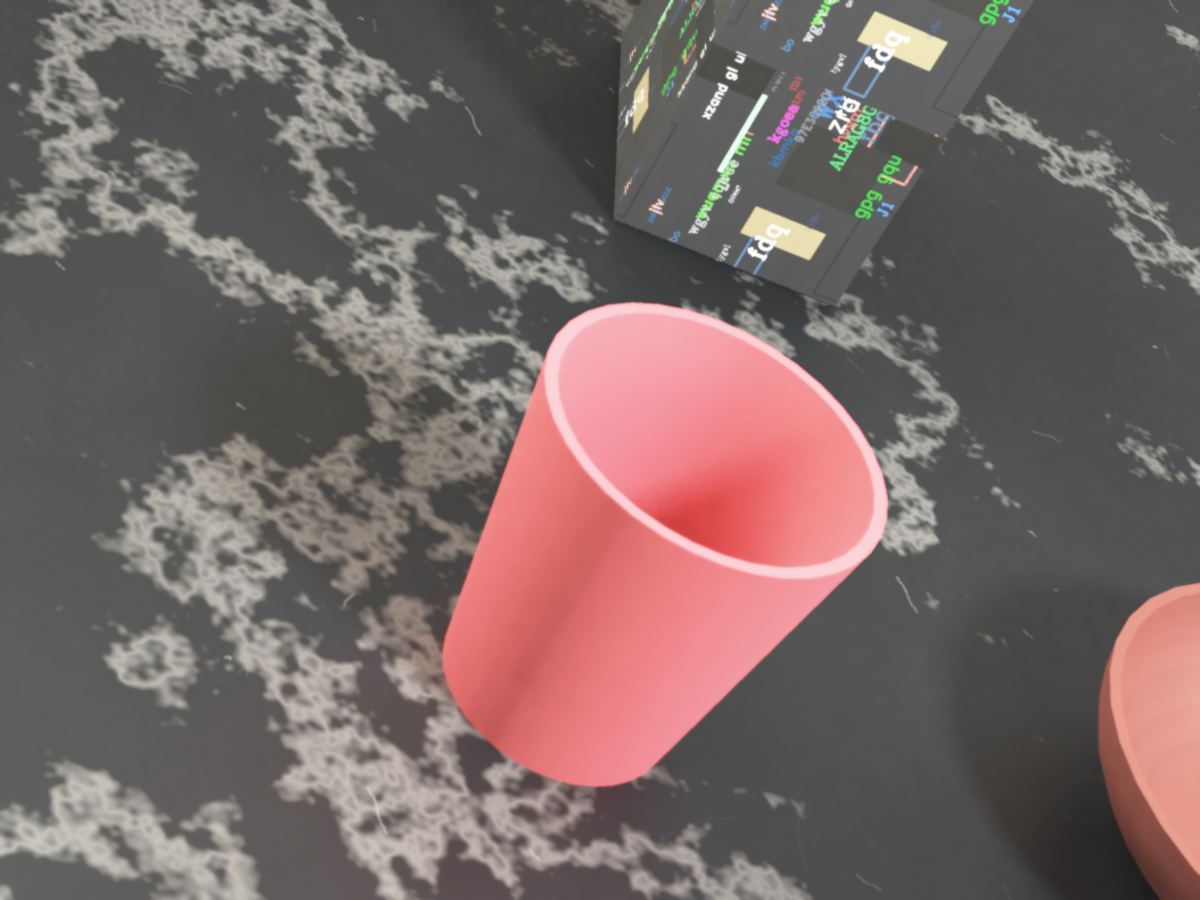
| the cup at column 619, row 594 depth | 0.560 m. |
| range to the surface at column 888, row 469 | 0.743 m. |
| farther object (the surface at column 1181, row 727 | the surface at column 615, row 835) | The surface at column 1181, row 727. |
| viewer distance to the surface at column 859, row 405 | 0.759 m. |
| camera depth of the surface at column 850, row 436 | 0.599 m. |
| camera range to the surface at column 1086, row 833 | 0.670 m. |
| the surface at column 859, row 405–the surface at column 850, row 436 distance | 0.161 m. |
